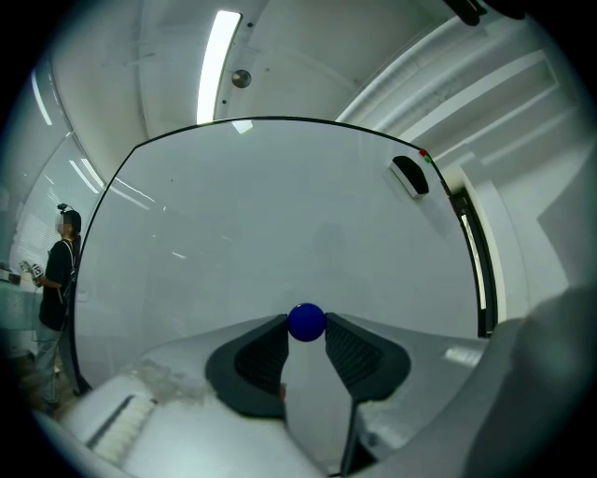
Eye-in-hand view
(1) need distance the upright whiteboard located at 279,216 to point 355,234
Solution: approx 13.1 cm
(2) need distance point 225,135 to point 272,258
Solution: approx 35.6 cm
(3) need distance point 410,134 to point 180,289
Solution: approx 112.5 cm
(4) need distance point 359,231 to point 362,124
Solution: approx 69.7 cm
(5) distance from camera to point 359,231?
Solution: Point 359,231 sits about 23.0 cm away.
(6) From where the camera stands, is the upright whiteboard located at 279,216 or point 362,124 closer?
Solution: It looks like the upright whiteboard located at 279,216 is nearer.
